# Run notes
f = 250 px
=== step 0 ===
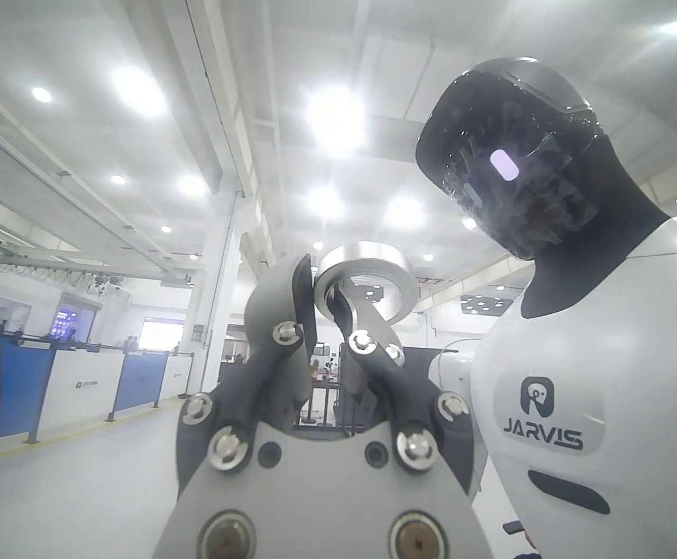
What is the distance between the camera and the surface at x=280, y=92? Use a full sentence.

Measured from the camera, the surface at x=280, y=92 is 4.13 meters away.

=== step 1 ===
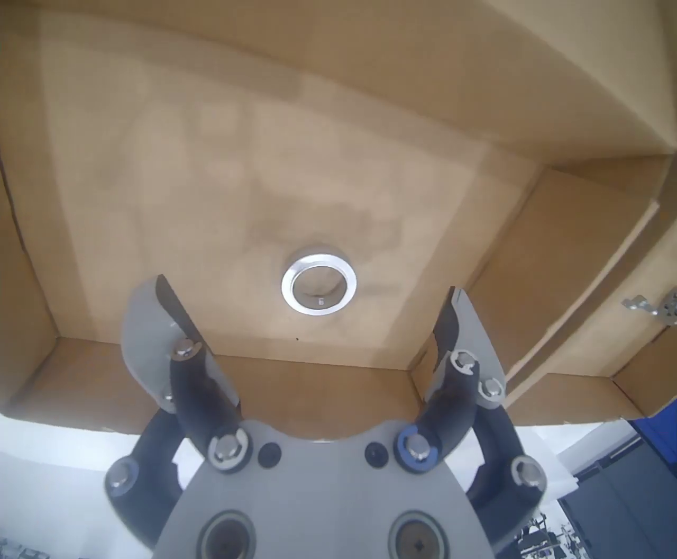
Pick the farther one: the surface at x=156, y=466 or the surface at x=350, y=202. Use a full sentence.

Of the pair the surface at x=156, y=466 and the surface at x=350, y=202, the one farther out is the surface at x=350, y=202.

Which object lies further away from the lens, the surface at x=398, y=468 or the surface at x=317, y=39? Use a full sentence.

Between the surface at x=398, y=468 and the surface at x=317, y=39, the object deeper in the scene is the surface at x=317, y=39.

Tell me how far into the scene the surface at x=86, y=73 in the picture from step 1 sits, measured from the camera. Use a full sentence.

The surface at x=86, y=73 in the picture from step 1 is at a depth of 0.10 meters.

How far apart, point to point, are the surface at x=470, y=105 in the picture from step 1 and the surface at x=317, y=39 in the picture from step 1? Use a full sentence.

The surface at x=317, y=39 in the picture from step 1 lies at a distance from the surface at x=470, y=105 in the picture from step 1 of about 0.07 meters.

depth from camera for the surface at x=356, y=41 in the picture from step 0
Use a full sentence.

The camera depth at the surface at x=356, y=41 in the picture from step 0 is 3.34 meters.

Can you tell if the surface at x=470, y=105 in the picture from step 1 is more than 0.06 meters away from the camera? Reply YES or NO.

YES

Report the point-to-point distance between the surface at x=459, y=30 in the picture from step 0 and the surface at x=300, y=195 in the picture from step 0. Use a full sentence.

The distance separating the surface at x=459, y=30 in the picture from step 0 and the surface at x=300, y=195 in the picture from step 0 is roughly 4.14 meters.

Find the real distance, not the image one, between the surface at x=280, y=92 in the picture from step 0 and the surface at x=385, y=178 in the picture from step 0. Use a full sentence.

From the surface at x=280, y=92 in the picture from step 0 to the surface at x=385, y=178 in the picture from step 0 it is 2.63 meters.

